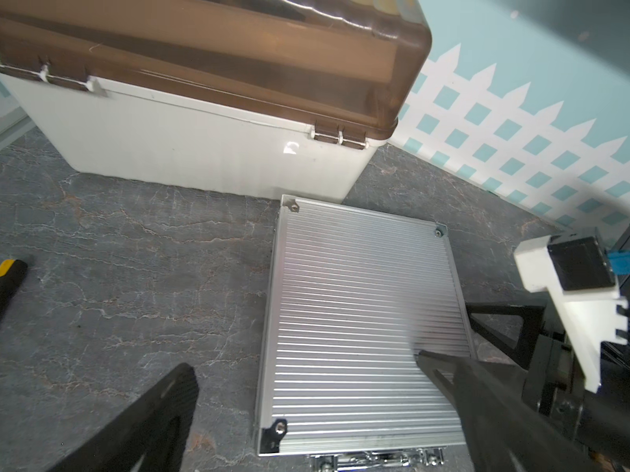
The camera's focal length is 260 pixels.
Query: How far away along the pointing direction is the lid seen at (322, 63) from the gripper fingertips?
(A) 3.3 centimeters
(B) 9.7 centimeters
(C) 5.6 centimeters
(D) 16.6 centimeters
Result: D
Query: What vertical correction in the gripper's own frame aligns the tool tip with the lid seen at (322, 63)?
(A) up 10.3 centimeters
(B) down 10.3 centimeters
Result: A
